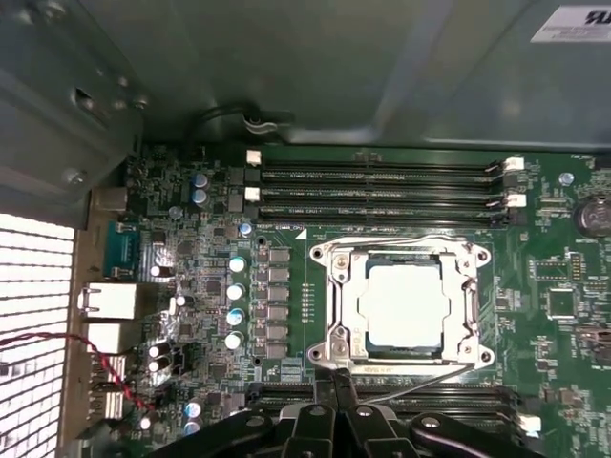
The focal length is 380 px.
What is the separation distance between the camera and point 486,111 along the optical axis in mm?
178

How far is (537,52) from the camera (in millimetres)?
133

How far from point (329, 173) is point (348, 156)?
0.01 meters

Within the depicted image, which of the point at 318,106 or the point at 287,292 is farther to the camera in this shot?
the point at 287,292

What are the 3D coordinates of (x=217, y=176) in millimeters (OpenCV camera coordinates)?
(-51, -33, 219)

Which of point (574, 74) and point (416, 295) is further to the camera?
point (416, 295)

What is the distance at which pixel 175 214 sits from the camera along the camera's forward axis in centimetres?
21.6

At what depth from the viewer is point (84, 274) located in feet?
0.60

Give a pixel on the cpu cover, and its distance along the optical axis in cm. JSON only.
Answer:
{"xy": [468, 287], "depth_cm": 20.8}

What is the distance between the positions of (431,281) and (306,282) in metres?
0.07

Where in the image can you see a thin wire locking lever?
(437, 379)

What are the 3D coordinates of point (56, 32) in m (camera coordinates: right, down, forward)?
(-0.077, -0.062, 0.116)

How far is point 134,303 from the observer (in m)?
0.18

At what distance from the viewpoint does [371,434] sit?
3.69 inches

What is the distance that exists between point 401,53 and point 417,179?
0.304 feet

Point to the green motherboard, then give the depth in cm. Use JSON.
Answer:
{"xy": [287, 239], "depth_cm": 21.5}

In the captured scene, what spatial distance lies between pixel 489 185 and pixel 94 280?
0.22 metres

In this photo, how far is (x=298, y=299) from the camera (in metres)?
0.21

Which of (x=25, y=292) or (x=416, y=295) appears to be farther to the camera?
(x=416, y=295)

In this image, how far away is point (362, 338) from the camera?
0.20 m
